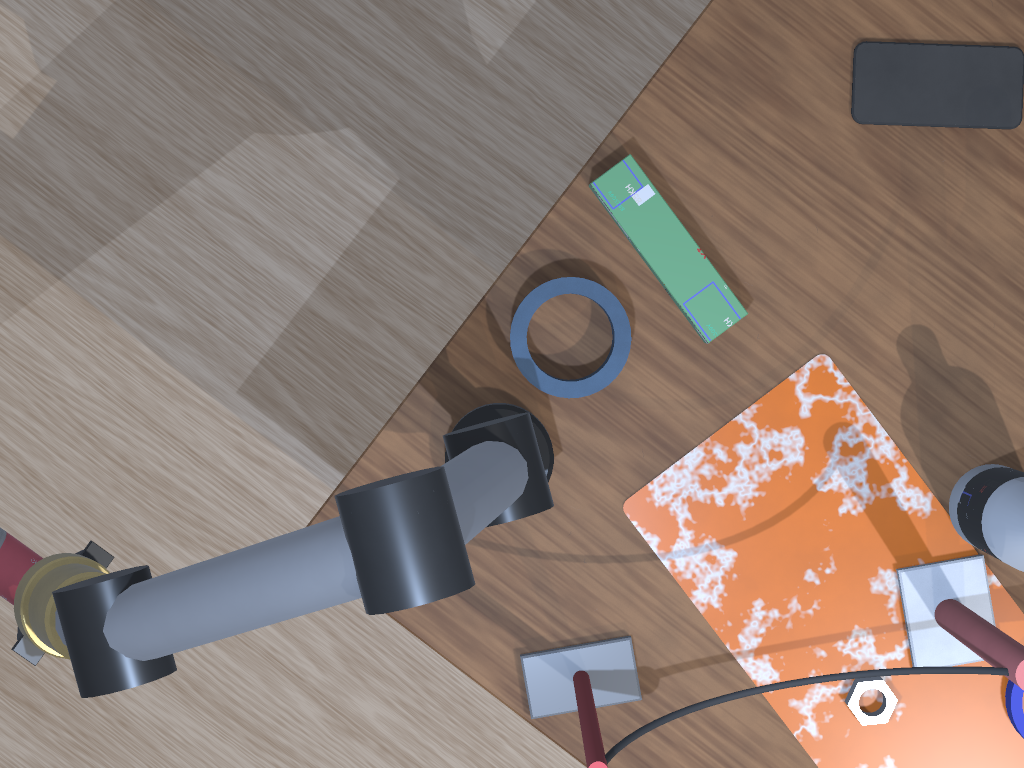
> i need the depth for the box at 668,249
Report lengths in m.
2.10 m.
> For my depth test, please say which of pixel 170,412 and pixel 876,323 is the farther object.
Pixel 170,412.
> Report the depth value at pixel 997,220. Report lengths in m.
2.14 m.
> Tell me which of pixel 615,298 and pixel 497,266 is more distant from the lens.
Pixel 497,266.
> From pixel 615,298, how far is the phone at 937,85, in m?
0.34 m.
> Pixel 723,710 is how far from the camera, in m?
2.15 m.
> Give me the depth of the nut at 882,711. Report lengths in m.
2.13 m.
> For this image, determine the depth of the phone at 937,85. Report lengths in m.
2.13 m.
